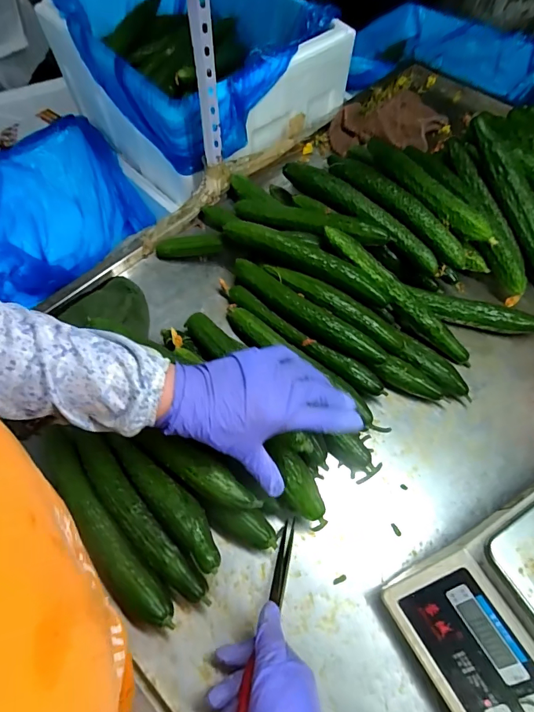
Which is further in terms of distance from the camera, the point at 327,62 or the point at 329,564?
the point at 327,62

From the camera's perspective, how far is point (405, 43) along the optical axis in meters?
1.14

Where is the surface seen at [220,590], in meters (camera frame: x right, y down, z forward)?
(-0.047, 0.238, 0.419)

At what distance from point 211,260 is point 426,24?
1.05 m

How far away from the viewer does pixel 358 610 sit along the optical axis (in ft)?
1.37

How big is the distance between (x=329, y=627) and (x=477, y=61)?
1341 millimetres

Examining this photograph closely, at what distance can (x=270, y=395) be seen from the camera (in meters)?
0.36

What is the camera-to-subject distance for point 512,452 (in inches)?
19.67

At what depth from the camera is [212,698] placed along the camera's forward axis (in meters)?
0.34

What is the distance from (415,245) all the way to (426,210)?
0.04 m

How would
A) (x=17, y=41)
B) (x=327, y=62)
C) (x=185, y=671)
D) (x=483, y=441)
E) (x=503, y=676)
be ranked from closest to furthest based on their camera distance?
(x=503, y=676)
(x=185, y=671)
(x=483, y=441)
(x=327, y=62)
(x=17, y=41)

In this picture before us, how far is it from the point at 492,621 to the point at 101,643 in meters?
0.31

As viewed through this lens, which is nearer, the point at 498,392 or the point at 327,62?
the point at 498,392

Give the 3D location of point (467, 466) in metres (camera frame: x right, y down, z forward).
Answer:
(0.237, 0.131, 0.488)

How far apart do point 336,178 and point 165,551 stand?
0.52m

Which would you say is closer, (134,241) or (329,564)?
(329,564)

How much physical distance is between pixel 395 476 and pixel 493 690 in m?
0.20

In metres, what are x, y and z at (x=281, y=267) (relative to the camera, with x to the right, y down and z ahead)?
(0.019, -0.121, 0.563)

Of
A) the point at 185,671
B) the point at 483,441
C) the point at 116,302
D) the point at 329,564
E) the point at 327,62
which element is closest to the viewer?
the point at 185,671

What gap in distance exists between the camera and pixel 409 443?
503mm

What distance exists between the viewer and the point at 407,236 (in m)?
0.55

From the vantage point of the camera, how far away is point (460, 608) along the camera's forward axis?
360mm

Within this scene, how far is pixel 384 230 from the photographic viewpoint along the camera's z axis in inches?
21.80
